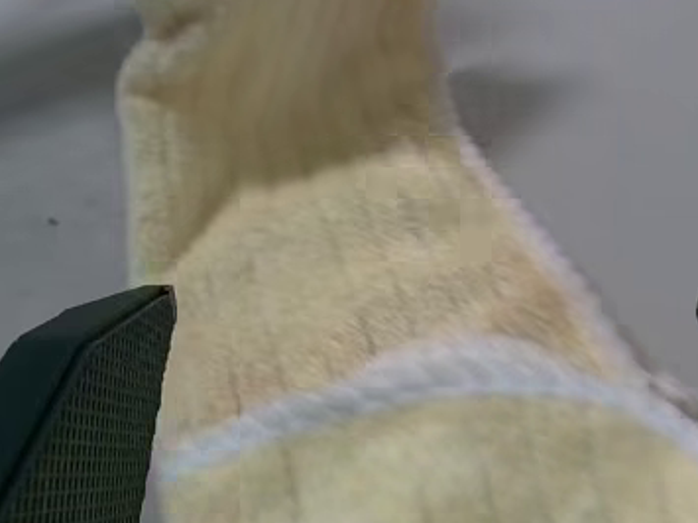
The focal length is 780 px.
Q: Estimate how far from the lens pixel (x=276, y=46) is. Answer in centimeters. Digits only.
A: 24.4
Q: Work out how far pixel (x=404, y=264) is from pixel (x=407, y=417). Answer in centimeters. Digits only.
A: 5.9
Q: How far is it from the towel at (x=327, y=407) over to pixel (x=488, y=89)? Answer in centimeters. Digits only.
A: 13.6
